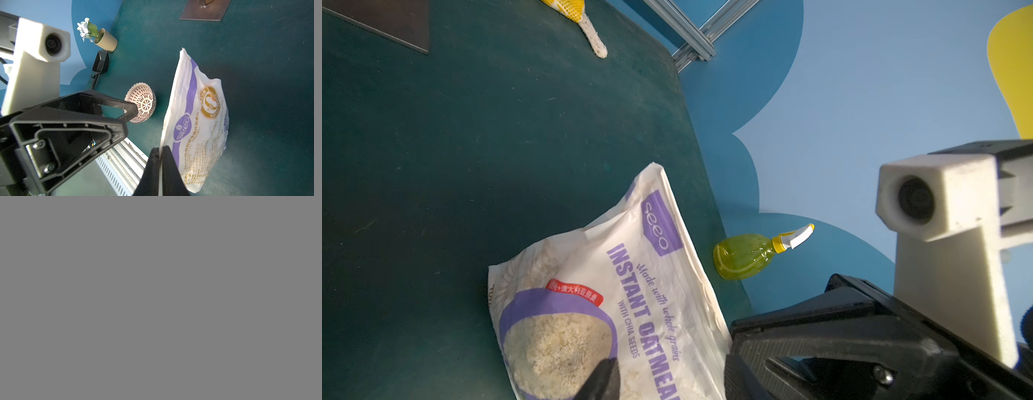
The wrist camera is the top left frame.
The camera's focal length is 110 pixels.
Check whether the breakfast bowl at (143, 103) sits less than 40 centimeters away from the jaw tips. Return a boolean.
True

